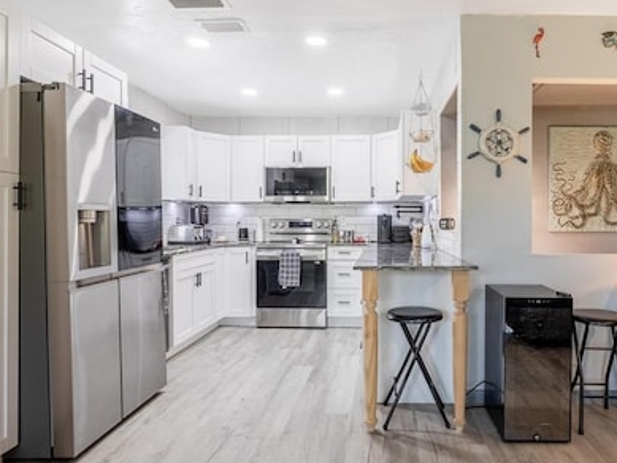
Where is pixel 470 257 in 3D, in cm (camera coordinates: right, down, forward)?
(102, 17, 286)

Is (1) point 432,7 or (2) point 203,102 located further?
(2) point 203,102

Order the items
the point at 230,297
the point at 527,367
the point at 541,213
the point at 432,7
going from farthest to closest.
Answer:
the point at 230,297, the point at 541,213, the point at 432,7, the point at 527,367

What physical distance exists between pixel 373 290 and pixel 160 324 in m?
1.51

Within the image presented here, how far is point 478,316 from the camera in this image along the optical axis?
285cm

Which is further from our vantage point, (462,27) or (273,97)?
(273,97)

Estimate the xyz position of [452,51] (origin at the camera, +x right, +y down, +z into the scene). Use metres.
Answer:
(1.02, -1.27, 3.22)

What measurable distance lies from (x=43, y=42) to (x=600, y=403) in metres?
3.79

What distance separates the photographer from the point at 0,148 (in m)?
2.37

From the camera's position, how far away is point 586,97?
3.87 m

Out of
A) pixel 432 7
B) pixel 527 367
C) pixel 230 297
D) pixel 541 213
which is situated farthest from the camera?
pixel 230 297

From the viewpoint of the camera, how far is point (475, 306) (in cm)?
285

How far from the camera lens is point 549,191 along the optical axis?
13.9 ft

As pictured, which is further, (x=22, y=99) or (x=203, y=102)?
(x=203, y=102)

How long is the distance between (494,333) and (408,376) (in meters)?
0.57

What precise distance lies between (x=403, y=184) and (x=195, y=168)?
95.8 inches

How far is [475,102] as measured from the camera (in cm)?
283

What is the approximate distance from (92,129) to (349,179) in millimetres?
3253

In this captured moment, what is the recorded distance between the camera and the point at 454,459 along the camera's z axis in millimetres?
2235

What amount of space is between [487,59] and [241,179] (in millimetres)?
3440

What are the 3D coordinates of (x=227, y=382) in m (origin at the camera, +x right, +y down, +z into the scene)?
(-0.55, 1.08, 3.54)

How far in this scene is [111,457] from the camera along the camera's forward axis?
2.53 m

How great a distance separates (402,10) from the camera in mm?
2822
